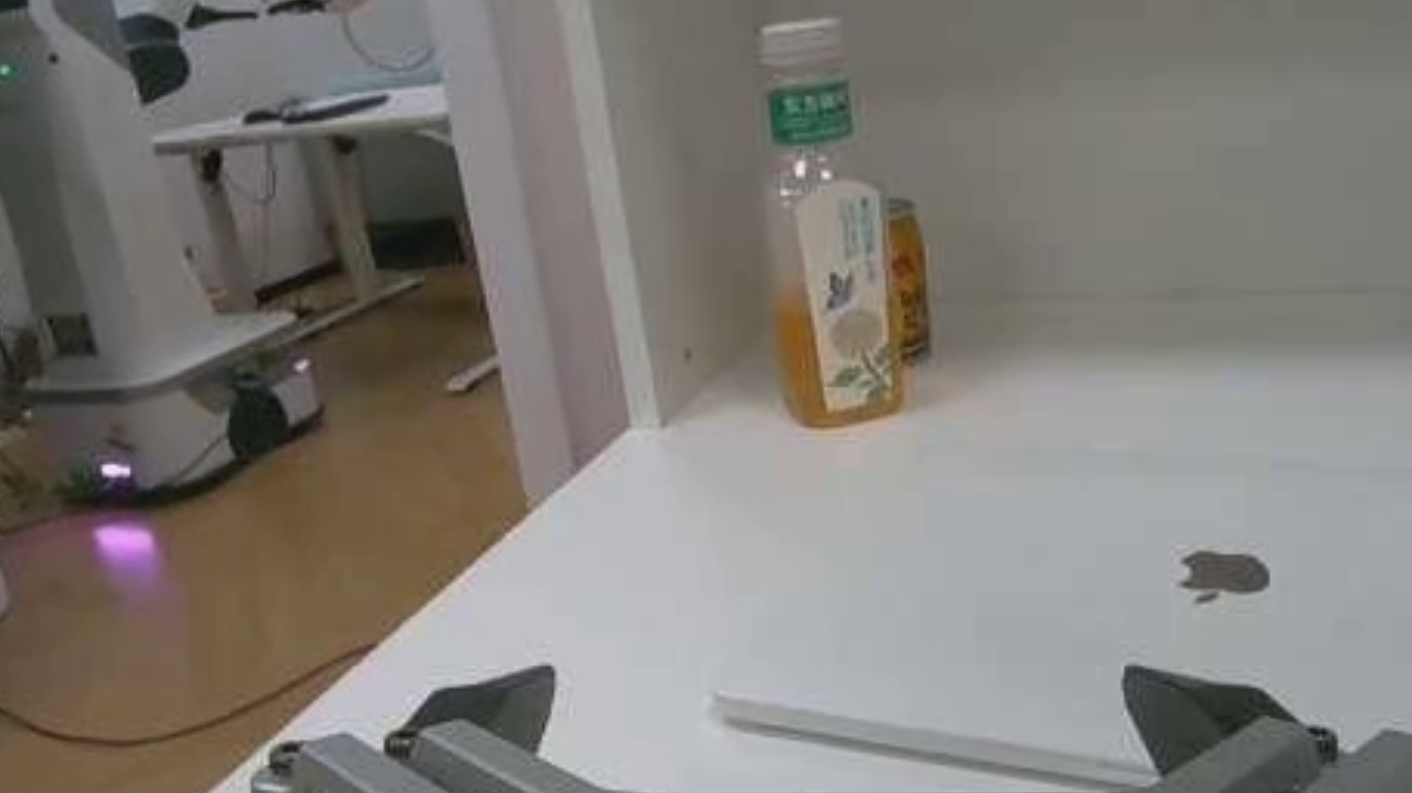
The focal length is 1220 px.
object width the orange juice bottle located at (825, 215): 5.7 cm
object length the orange juice bottle located at (825, 215): 19.9 cm
depth reading for the green label located at (806, 116): 59.8 cm
